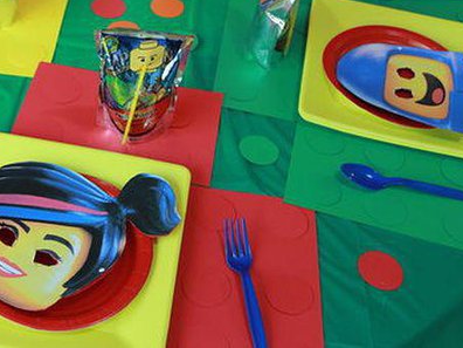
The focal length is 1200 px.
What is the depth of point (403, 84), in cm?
129.8
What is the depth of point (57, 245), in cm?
109.6
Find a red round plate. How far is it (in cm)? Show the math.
Pixel: (95, 293)
Endpoints: (20, 323), (151, 253)
Apparent span = sqrt((151 - 20)**2 + (323 - 253)**2) = 149 px
Physical span ~ 13.7 cm
Distance from the camera = focal length * physical span / apparent span = 1200 * 13.7 / 149 = 110.3 cm
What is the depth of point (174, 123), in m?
1.268
